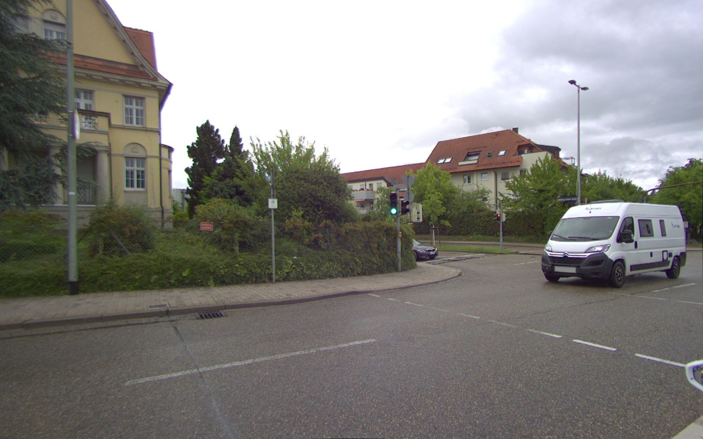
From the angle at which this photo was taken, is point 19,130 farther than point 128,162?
No

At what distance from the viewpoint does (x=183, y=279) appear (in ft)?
28.5

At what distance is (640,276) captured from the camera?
11.5m

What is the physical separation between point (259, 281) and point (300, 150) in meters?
9.07

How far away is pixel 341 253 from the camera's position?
38.3 feet

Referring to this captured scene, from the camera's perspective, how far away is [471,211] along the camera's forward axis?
4127cm

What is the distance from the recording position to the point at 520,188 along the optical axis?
36190 mm

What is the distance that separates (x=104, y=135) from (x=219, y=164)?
5602 mm

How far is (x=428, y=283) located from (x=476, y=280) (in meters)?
1.73

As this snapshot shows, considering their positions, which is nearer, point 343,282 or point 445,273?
point 343,282

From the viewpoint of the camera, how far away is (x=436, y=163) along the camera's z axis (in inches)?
2039

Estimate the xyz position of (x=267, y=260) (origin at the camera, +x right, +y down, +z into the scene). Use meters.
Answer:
(-2.39, 1.02, 9.90)

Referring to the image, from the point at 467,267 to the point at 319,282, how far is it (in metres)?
8.81

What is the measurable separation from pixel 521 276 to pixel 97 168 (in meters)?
19.1

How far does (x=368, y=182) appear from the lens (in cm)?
5896

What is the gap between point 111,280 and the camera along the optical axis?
792cm

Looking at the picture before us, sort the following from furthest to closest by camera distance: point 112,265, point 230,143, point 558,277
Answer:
point 230,143
point 558,277
point 112,265

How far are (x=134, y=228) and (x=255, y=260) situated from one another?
2.91m

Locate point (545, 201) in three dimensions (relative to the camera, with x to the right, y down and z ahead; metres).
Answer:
(18.24, -1.95, 34.49)

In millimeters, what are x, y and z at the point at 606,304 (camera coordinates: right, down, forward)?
(5105, 1607, 7305)

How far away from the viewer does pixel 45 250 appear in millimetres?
9081

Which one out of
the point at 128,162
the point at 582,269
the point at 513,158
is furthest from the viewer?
the point at 513,158

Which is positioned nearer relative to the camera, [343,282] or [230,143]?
[343,282]
